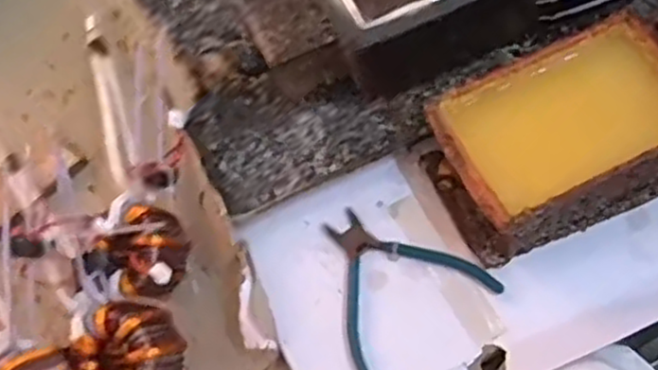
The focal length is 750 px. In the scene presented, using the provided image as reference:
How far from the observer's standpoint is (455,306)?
1.854 feet

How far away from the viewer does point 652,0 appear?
2.178 ft

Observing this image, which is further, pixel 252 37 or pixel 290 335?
pixel 252 37

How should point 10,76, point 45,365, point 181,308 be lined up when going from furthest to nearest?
point 10,76
point 181,308
point 45,365

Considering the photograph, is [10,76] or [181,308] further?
[10,76]

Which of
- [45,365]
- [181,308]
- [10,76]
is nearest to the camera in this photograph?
[45,365]

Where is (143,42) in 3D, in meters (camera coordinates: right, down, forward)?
(-0.151, -0.119, 0.707)

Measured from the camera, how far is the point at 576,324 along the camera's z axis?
536 millimetres

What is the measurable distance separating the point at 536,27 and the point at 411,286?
25.0 cm

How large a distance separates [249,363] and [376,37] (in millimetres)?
277

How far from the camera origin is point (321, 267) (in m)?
0.61

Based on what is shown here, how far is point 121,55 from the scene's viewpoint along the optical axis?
0.71 m

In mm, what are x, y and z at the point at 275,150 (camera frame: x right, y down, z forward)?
(-42, -28, 678)

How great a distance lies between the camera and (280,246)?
622 millimetres

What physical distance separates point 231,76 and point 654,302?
405 mm

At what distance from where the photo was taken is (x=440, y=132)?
579 mm

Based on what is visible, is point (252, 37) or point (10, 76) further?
point (10, 76)

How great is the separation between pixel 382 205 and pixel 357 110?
9.9 centimetres

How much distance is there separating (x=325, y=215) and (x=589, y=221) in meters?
0.22

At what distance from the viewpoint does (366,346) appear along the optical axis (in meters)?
0.57

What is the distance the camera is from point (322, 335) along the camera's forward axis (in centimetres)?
57.9

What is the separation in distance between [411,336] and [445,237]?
88 millimetres

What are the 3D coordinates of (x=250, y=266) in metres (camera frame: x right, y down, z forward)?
(-0.057, 0.064, 0.598)
